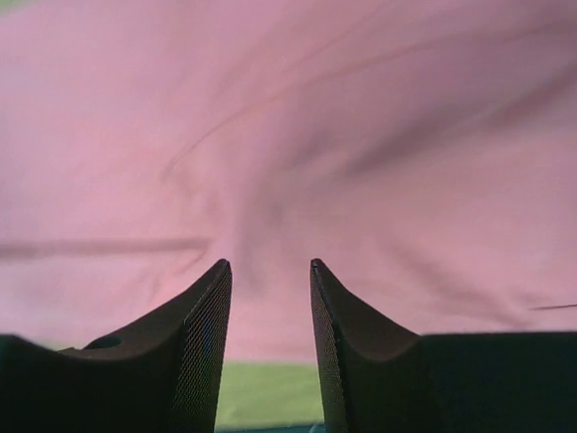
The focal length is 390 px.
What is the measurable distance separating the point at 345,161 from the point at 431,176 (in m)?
0.042

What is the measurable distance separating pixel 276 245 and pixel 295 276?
2.5 centimetres

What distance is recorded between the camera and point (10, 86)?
0.776 feet

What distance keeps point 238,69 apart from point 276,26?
28mm

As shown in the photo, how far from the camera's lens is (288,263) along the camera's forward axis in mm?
243

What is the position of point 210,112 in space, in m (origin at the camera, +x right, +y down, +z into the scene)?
(-0.041, -0.054, 0.205)

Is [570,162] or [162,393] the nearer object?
[162,393]

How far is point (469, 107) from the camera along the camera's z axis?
0.166 m

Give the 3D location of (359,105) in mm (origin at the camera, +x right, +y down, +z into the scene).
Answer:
(33, -51, 180)

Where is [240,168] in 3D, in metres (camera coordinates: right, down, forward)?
(-0.027, -0.027, 0.217)

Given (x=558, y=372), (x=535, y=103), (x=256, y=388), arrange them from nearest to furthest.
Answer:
(x=558, y=372), (x=535, y=103), (x=256, y=388)

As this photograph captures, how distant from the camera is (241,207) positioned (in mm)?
231

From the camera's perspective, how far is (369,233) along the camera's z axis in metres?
0.214

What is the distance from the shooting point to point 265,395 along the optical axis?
12.99 inches

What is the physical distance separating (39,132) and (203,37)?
0.141 metres

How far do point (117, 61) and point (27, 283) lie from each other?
255 mm

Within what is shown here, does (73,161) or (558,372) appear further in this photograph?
(73,161)

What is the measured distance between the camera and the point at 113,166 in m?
0.245

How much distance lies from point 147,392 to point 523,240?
188 mm

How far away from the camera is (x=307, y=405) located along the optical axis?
0.319m

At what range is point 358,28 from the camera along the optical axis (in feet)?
0.536

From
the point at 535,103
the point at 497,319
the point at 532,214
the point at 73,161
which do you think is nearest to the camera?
the point at 535,103

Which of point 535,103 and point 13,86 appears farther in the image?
point 13,86
